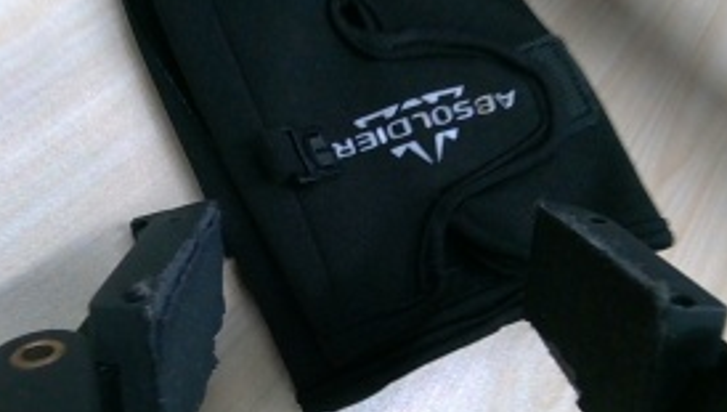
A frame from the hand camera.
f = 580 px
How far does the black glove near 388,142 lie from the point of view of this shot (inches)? It's roughly 5.4 inches from the lens.
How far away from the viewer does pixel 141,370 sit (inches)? Close to 2.6 inches.
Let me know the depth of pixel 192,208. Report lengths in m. I'd say 0.093 meters.
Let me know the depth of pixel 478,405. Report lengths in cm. Maybe 14.3 centimeters.
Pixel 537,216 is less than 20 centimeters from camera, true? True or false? True.
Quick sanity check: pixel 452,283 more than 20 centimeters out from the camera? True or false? False.
